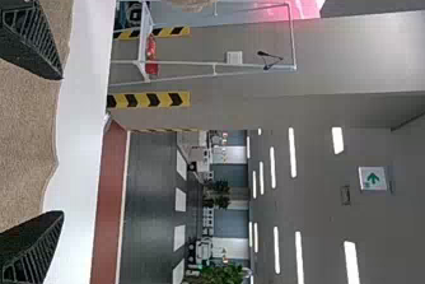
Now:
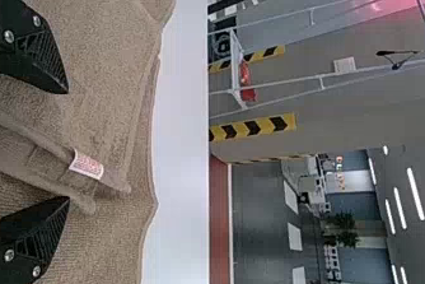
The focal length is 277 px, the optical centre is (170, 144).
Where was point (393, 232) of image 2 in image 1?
[254, 197]
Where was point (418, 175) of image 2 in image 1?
[276, 153]
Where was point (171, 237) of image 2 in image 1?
[66, 189]
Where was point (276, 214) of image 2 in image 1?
[167, 180]
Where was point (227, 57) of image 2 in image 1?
[136, 27]
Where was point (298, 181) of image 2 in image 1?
[189, 151]
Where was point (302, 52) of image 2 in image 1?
[203, 38]
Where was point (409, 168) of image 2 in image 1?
[271, 147]
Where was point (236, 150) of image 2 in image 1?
[135, 119]
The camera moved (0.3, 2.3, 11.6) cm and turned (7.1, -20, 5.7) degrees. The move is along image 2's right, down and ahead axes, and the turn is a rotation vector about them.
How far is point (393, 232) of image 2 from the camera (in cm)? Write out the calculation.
In image 1: (254, 197)
Lens distortion: small
Corrected for the turn = (254, 197) rotated by (-7.1, 20, -5.7) degrees = (392, 232)
Disparity in x = 392 − 393 = -1 px, too small to triangulate
Depth by eye ≈ 907.0 cm
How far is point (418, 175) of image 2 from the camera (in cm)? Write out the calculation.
In image 1: (276, 153)
Lens distortion: small
Corrected for the turn = (276, 153) rotated by (-7.1, 20, -5.7) degrees = (415, 175)
Disparity in x = 415 − 418 = -3 px, too small to triangulate
Depth by eye ≈ 612.5 cm
